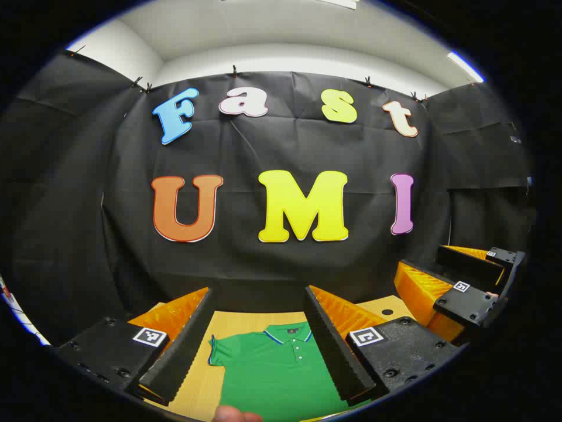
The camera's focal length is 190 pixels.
The estimated depth of point (213, 324) from the camera is 517 mm.
The actual distance between point (213, 324) and point (131, 274) is close to 422 mm.
In the comparison between point (355, 115) and point (272, 294), the closer to the camera is point (272, 294).
From the look of it, point (230, 172) is 659 mm from the camera.
From where the picture was taken, point (260, 266) is about 635 mm away.
The camera sees point (131, 274) at a depth of 553 mm.
